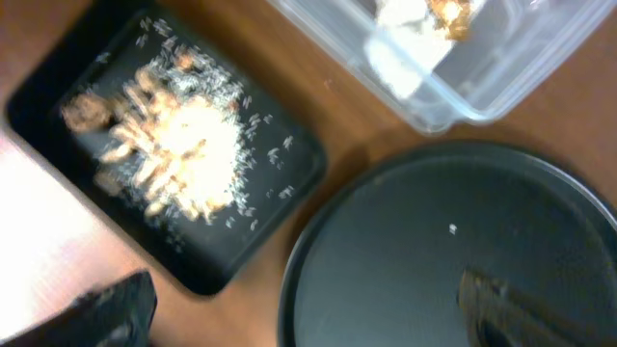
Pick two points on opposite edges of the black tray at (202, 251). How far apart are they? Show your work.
Physical span ≈ 27.4 cm
Edges: (57, 46), (273, 231)
Span in the image = √((273 - 57)² + (231 - 46)²) = 284 px
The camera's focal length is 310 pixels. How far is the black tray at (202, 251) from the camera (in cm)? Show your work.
Depth = focal length × physical span / span in the image = 310 × 27.4 / 284 = 29.9 cm
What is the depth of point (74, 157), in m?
0.322
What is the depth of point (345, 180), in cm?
32.0
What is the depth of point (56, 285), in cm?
32.1
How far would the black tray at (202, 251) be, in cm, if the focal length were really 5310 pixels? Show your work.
Depth = focal length × physical span / span in the image = 5310 × 27.4 / 284 = 512.3 cm
